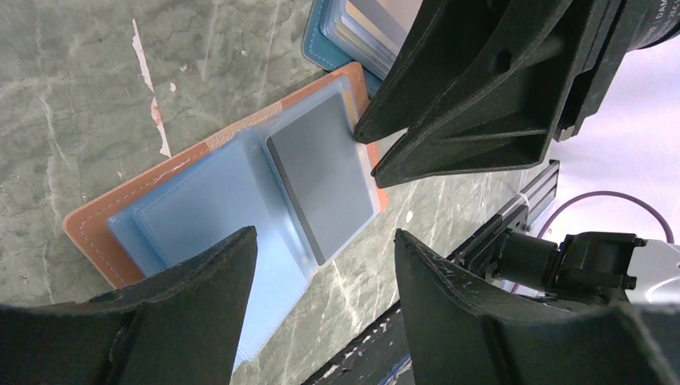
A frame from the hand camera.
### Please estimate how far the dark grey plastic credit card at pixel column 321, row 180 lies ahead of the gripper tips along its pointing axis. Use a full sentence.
Moving straight along its axis, the tool tip reaches the level of the dark grey plastic credit card at pixel column 321, row 180 after 44 millimetres.

